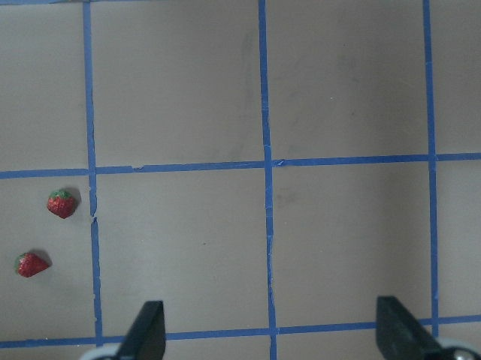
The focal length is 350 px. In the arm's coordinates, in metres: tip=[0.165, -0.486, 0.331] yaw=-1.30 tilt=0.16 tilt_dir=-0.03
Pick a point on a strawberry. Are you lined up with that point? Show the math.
Strawberry: pixel (61, 204)
Going straight down, the gripper lands at: (242, 232)
Offset right in the image ≈ -0.235 m
Offset up in the image ≈ 0.046 m
Image right, in the arm's axes = (cos(yaw), sin(yaw)) = (cos(-1.30), sin(-1.30)) = (0.267, -0.964)
Image up, in the arm's axes = (-sin(yaw), cos(yaw)) = (0.964, 0.267)
Move = offset right × image right + offset up × image up = -0.235 × (0.267, -0.964) + 0.046 × (0.964, 0.267) = (-0.018, 0.239) m
Target = tip + move = (0.165, -0.486) + (-0.018, 0.239) = (0.147, -0.247) m
Length of the move = √((-0.018)² + 0.239²) = 0.240 m
Lined up (within 0.02 m)? 0.240 ≥ 0.02, so no
